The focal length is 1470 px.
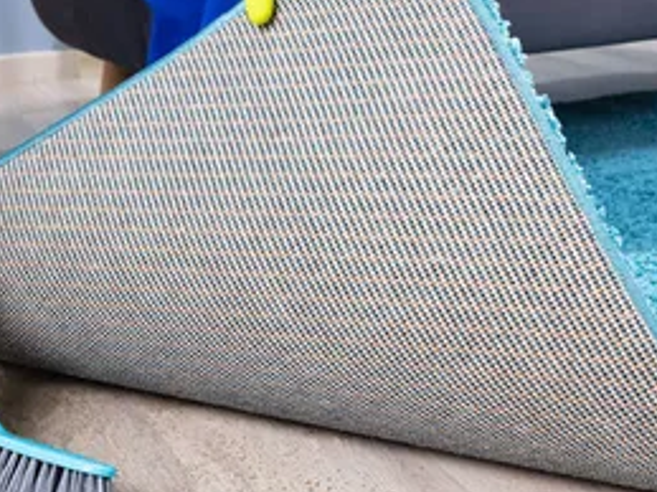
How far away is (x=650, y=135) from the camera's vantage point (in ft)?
7.13

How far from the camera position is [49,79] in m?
2.94

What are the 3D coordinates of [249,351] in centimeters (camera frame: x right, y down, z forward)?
(-6, 8, 110)

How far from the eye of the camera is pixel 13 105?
2670 mm

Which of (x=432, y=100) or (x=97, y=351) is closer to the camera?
(x=432, y=100)

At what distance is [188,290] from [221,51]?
0.60 ft

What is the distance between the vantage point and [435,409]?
1.05 m

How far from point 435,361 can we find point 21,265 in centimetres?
38

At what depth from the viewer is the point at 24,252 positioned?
119 cm

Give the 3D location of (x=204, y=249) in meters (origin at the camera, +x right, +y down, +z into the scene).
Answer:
(-0.09, 0.00, 1.08)

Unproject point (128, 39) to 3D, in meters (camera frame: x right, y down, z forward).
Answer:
(-0.27, -0.28, 2.00)

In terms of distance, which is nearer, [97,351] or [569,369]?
[569,369]

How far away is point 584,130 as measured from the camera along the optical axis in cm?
220

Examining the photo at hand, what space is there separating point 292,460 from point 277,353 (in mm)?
88

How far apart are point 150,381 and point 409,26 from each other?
0.41 metres

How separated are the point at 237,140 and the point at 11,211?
0.24 metres

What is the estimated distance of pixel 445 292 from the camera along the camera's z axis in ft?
3.24

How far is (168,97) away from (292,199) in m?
0.13

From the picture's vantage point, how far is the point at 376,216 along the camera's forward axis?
3.27ft

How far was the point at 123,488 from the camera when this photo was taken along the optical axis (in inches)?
42.6
